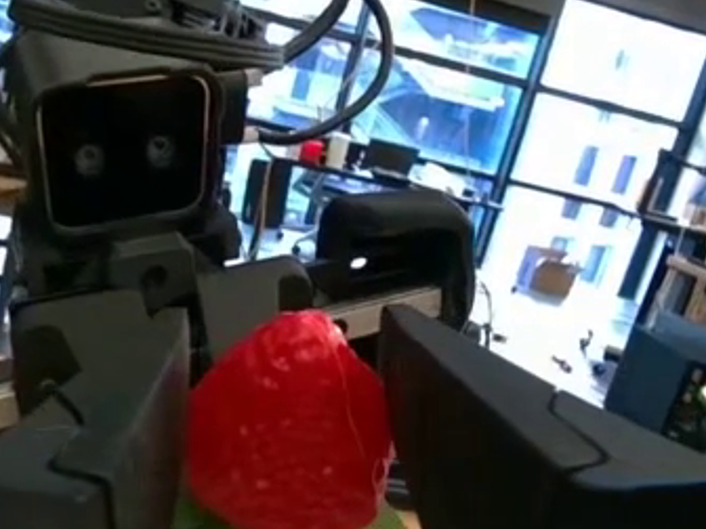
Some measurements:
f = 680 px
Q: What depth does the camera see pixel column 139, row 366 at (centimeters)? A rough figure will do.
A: 8 centimeters
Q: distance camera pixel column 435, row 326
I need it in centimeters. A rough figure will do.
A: 10 centimeters
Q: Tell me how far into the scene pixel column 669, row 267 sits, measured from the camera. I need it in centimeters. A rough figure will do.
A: 389 centimeters
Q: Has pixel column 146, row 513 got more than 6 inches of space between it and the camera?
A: no
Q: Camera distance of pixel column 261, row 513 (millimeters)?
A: 101 millimeters
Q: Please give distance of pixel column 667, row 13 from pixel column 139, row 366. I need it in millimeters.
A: 5374 millimeters
